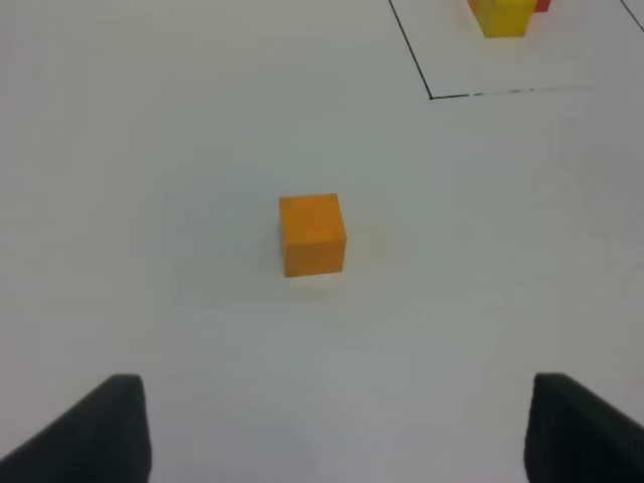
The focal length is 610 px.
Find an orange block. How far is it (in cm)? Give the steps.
Position in the image: (314, 234)
Opposite edges: (309, 195), (317, 274)
Apparent size = sqrt((317 - 309)^2 + (274 - 195)^2) = 79 px
Real size ≈ 5.5 cm
Distance from the camera = focal length * real size / apparent size = 610 * 5.5 / 79 = 42.5 cm
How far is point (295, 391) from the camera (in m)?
0.375
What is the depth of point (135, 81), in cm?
54.4
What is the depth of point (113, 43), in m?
0.574
